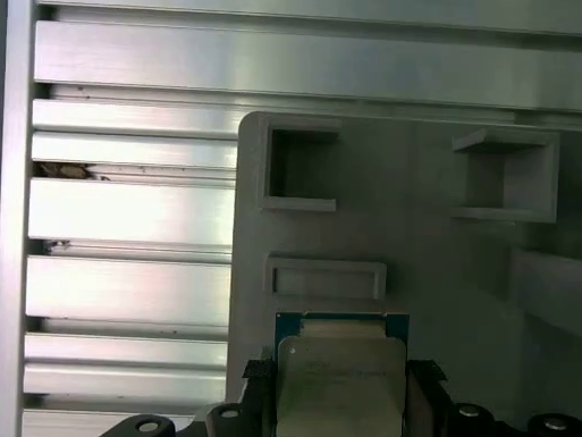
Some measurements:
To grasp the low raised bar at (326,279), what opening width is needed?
About 0.7 inches
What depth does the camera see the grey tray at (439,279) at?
About 8.9 inches
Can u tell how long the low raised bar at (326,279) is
About 2.2 inches
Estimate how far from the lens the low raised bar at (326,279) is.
About 8.3 inches
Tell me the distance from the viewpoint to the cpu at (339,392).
About 5.6 inches
